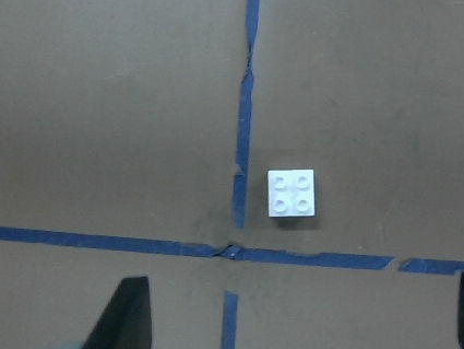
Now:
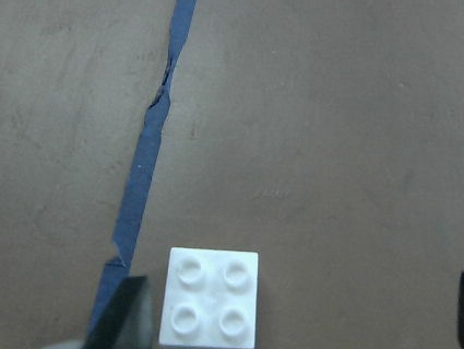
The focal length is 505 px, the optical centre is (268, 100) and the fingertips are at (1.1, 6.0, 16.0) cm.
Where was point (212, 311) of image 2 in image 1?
[292, 199]
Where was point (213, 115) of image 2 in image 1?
[280, 83]
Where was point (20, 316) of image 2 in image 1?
[197, 204]
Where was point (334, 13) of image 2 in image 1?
out of view
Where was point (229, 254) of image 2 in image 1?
[298, 172]
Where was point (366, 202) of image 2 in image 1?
[373, 129]
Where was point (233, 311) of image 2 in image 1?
[302, 199]
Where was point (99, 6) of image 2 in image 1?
[198, 12]
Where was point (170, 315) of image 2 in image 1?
[272, 203]
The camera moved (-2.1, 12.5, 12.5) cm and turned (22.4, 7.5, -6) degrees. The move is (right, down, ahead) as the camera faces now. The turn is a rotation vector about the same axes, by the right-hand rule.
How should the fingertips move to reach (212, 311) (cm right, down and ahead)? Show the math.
Match in image 1: (292, 199)
Lens distortion: small
With the camera's turn undone = (292, 199) rotated by (-22.4, -7.5, 6) degrees = (199, 434)
Parallax in y = 434 − 311 = 123 px
Pixels from centre = 434 − 100 = 334 px
Depth = (focal length × move down − pixels from centre × move ahead) ÷ parallax = (505 × 12.5 − 334 × 12.5) ÷ 123 = (6312.5 − 4175) ÷ 123 = 2137.5 ÷ 123 = 17.4 cm
Right of the camera = (x − centre x) × depth ÷ focal length = (212 − 268) × 17.4 ÷ 505 = -1.9 cm
Down from the camera = (y − centre y) × depth ÷ focal length = (311 − 100) × 17.4 ÷ 505 = 7.3 cm
Offset = (right, down, depth) − fingertips = (-1.9, 7.3, 17.4) − (1.1, 6.0, 16.0) = (-3.0, 1.3, 1.4) cm
Between the fingers? maybe
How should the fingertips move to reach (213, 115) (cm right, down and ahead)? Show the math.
Match in image 1: (280, 83)
Lens distortion: small
With the camera's turn undone = (280, 83) rotated by (-22.4, -7.5, 6) degrees = (202, 287)
Parallax in y = 287 − 115 = 172 px
Pixels from centre = 287 − 100 = 187 px
Depth = (focal length × move down − pixels from centre × move ahead) ÷ parallax = (505 × 12.5 − 187 × 12.5) ÷ 172 = (6312.5 − 2337.5) ÷ 172 = 3975 ÷ 172 = 23.1 cm
Right of the camera = (x − centre x) × depth ÷ focal length = (213 − 268) × 23.1 ÷ 505 = -2.5 cm
Down from the camera = (y − centre y) × depth ÷ focal length = (115 − 100) × 23.1 ÷ 505 = 0.7 cm
Offset = (right, down, depth) − fingertips = (-2.5, 0.7, 23.1) − (1.1, 6.0, 16.0) = (-3.6, -5.3, 7.1) cm
Between the fingers? no
